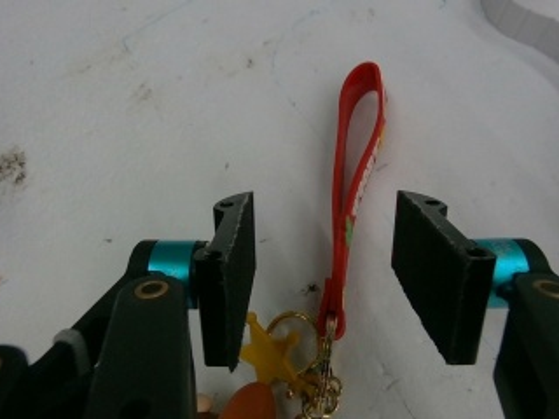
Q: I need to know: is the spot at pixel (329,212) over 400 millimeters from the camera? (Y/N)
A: N.
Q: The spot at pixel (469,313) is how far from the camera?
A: About 70 millimeters.
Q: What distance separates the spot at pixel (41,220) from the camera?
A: About 170 millimeters.
